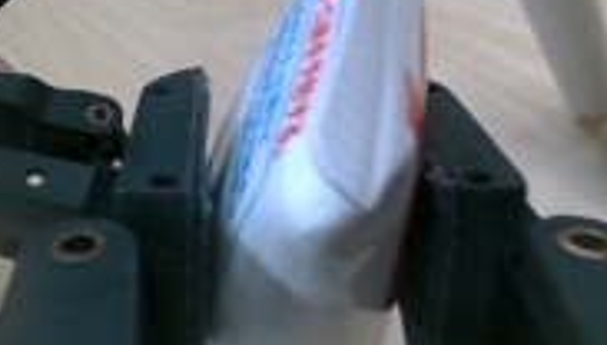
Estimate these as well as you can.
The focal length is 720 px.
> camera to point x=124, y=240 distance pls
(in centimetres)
7.1
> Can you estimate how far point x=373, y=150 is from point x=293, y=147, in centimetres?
0.8
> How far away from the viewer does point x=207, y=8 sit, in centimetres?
38.4
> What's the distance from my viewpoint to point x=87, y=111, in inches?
5.9
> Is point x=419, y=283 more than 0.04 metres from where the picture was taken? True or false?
true
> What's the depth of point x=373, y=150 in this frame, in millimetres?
77
